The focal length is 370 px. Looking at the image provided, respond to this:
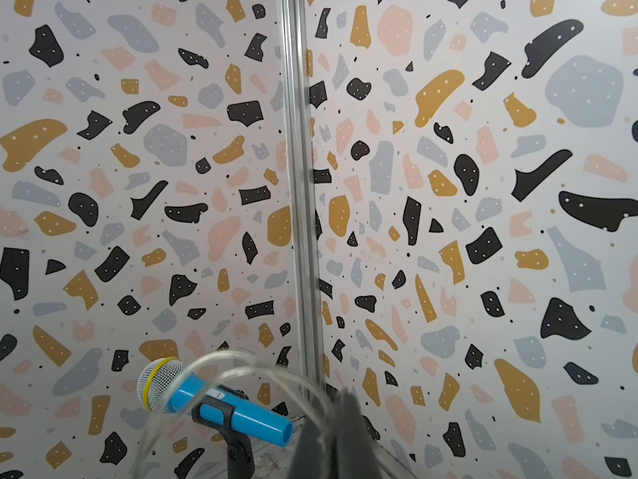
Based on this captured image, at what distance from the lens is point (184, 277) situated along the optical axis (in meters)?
0.57

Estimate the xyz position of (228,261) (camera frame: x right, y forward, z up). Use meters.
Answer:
(-0.146, 0.601, -0.030)

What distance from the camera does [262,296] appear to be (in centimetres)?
64.4

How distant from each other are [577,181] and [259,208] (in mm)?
445

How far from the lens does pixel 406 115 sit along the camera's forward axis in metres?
0.45

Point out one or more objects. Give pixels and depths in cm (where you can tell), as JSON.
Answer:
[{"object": "blue microphone", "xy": [254, 424], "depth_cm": 35.8}, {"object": "wire", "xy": [260, 362]}]

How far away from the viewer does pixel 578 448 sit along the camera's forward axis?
1.175 ft

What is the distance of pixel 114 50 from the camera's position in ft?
1.55

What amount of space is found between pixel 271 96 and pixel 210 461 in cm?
56.4

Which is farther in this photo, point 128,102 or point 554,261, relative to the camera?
point 128,102

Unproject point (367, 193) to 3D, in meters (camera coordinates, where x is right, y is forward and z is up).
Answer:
(0.071, 0.527, 0.064)

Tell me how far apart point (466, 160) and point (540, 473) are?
31.7cm

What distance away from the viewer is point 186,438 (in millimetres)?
606

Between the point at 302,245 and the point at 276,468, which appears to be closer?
the point at 276,468

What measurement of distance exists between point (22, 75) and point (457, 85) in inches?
19.79

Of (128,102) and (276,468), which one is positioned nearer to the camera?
(128,102)

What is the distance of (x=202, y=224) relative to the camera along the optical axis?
0.57 metres

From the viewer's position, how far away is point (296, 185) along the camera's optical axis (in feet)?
2.04
